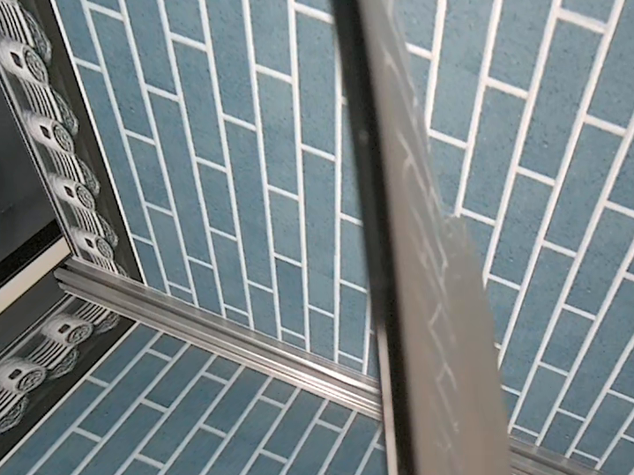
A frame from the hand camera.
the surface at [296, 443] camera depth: 30.1 in
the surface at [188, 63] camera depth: 24.8 in
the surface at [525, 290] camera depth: 22.7 in
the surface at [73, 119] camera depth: 30.2 in
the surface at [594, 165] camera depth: 18.2 in
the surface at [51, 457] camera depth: 30.3 in
